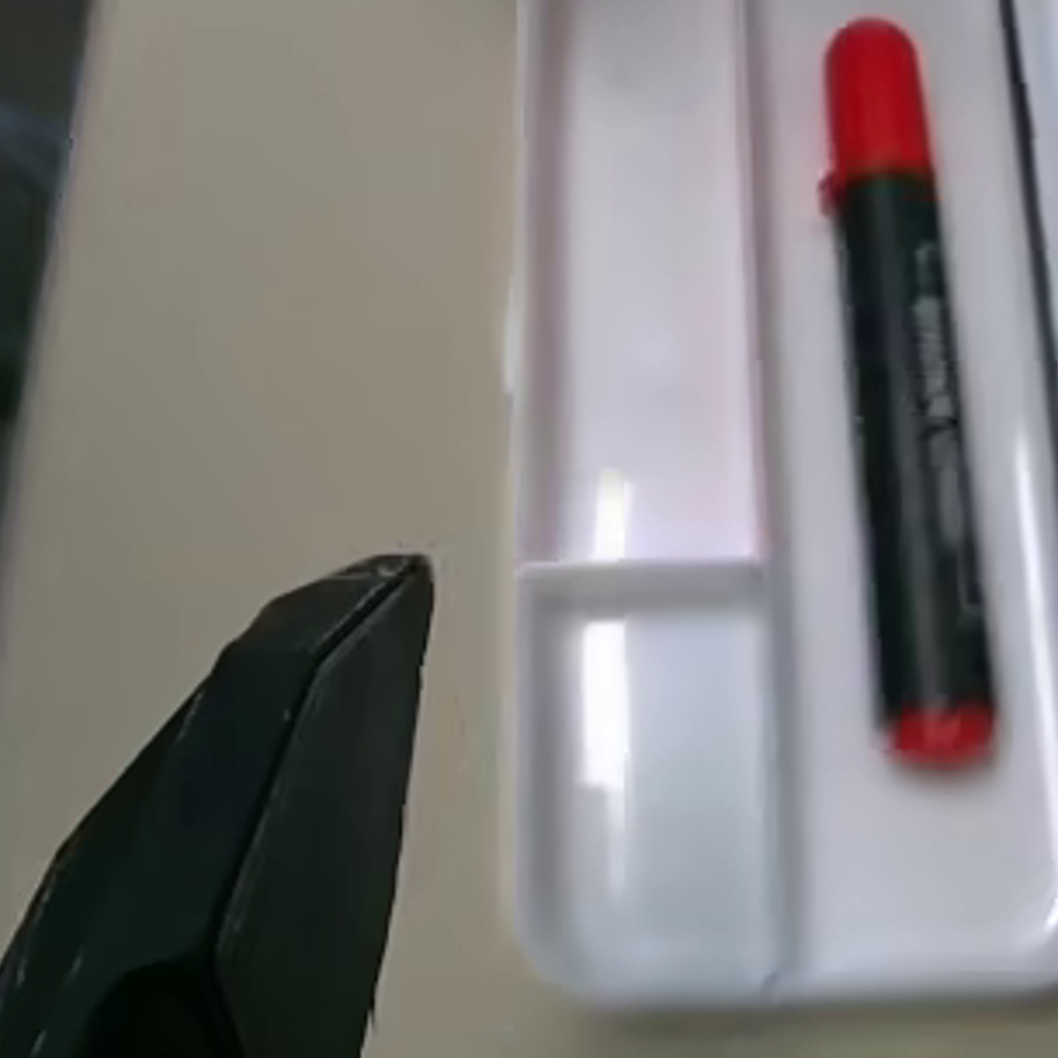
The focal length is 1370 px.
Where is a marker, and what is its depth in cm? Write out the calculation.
Pixel: (931, 681)
Opposite edges: (855, 399), (959, 388)
Size in pixels = sqrt((959 - 855)^2 + (399 - 388)^2) = 105 px
Real size ≈ 1.6 cm
Distance = focal length * real size / size in pixels = 1370 * 1.6 / 105 = 20.9 cm
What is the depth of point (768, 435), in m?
0.218
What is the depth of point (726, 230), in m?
0.230
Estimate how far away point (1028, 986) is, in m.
0.191
